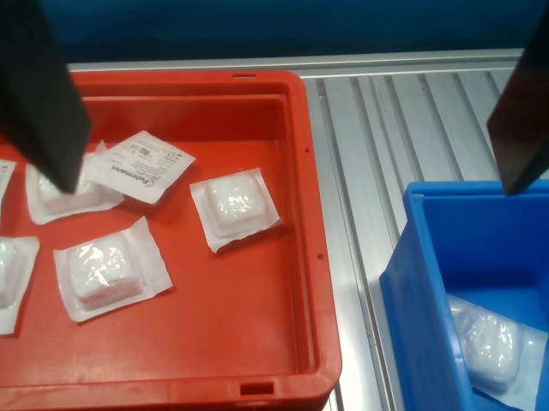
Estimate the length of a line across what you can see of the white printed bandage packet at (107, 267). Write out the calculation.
Actual size ≈ 6.0 cm
Edge pixels: (97, 238), (122, 306)
Size in pixels = √((122 − 97)² + (306 − 238)²) = 72 px
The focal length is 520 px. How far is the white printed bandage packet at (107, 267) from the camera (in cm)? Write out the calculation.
Distance from the camera = focal length × actual size ÷ size in pixels = 520 × 6.0 ÷ 72 = 43.3 cm
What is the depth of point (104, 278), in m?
0.422
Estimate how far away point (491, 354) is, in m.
0.403
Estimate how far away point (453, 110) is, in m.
0.589
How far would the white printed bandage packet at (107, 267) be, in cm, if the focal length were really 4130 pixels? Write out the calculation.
Distance from the camera = focal length × actual size ÷ size in pixels = 4130 × 6.0 ÷ 72 = 344.2 cm
